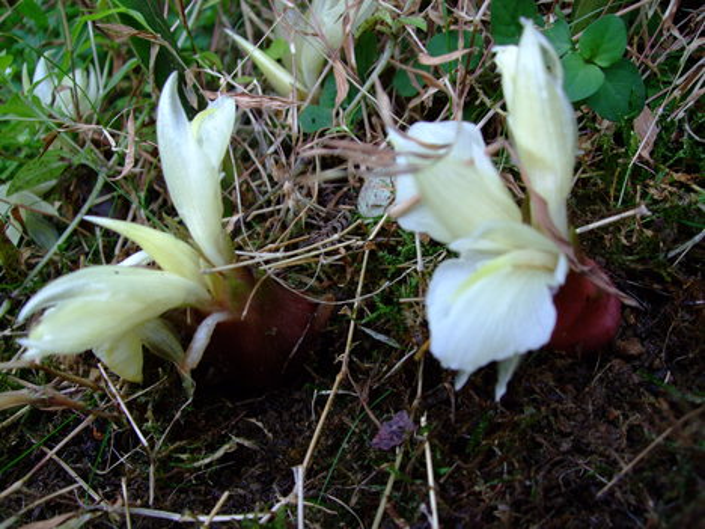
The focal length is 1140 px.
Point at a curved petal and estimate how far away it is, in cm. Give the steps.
Location: (540, 118)
Edges: (524, 23), (564, 234)
Span in the image = sqrt((564 - 524)^2 + (234 - 23)^2) = 215 px
True span ≈ 5.0 cm
Depth = focal length * true span / span in the image = 1140 * 5.0 / 215 = 26.5 cm
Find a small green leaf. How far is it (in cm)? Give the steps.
Location: (619, 92)
Edges: (604, 118), (634, 67)
Span in the image = sqrt((634 - 604)^2 + (118 - 67)^2) = 59 px
True span ≈ 1.7 cm
Depth = focal length * true span / span in the image = 1140 * 1.7 / 59 = 32.8 cm
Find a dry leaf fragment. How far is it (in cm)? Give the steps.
Location: (393, 431)
Edges: (372, 446), (410, 418)
Span in the image = sqrt((410 - 372)^2 + (446 - 418)^2) = 47 px
True span ≈ 1.3 cm
Depth = focal length * true span / span in the image = 1140 * 1.3 / 47 = 31.5 cm
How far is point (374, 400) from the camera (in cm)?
31.8
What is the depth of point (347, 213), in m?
0.370
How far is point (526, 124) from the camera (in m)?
0.267
